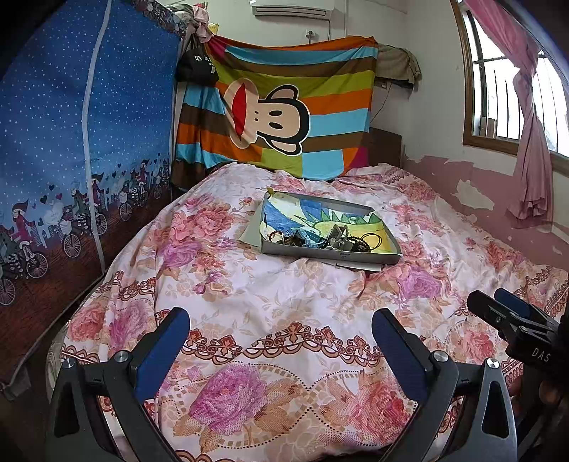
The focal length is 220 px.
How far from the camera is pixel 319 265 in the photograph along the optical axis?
450 millimetres

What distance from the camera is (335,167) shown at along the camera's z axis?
55.57 inches

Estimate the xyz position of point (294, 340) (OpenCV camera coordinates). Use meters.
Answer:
(0.016, 0.108, 0.239)

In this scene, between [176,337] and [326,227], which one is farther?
[326,227]

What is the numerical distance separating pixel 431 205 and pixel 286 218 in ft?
3.27

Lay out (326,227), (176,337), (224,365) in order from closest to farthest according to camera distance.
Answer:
(176,337), (224,365), (326,227)

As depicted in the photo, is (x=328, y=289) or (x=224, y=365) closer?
(x=224, y=365)

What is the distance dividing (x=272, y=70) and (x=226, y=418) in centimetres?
197.9

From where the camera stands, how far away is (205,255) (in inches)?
15.90

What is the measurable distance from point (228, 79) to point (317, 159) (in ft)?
3.19

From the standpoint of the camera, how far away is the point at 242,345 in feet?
0.88

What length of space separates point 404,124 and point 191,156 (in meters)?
1.98

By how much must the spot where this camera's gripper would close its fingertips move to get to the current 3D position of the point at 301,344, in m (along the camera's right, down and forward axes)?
(0.023, 0.074, 0.100)

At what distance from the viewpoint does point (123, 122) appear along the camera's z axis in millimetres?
673

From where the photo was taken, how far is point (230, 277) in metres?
0.38

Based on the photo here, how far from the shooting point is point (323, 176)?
1.35 m

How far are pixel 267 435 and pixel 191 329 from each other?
0.19 m

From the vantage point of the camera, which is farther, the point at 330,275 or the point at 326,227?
the point at 326,227

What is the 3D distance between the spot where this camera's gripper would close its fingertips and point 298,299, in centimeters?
24.2

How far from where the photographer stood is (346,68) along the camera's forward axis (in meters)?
1.37

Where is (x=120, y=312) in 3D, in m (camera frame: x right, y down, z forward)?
(-0.237, 0.095, 0.249)

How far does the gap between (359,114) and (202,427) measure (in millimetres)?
1901

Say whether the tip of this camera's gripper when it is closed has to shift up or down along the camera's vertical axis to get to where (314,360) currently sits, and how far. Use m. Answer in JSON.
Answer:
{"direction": "down", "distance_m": 0.085}

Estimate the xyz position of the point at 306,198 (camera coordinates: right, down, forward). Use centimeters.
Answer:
(7.7, -15.0, 65.7)

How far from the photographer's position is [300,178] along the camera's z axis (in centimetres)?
123.8

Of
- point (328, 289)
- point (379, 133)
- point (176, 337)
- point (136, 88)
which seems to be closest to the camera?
point (176, 337)

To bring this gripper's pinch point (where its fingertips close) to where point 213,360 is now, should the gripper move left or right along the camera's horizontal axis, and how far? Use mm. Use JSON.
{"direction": "left", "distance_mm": 85}
